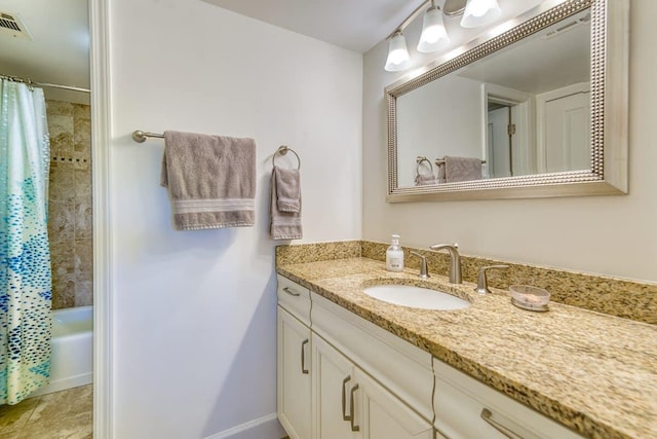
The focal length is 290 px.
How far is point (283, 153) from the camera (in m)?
1.50
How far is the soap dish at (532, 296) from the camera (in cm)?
87.2
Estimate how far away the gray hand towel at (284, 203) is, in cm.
144.6
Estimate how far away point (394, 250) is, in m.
1.37
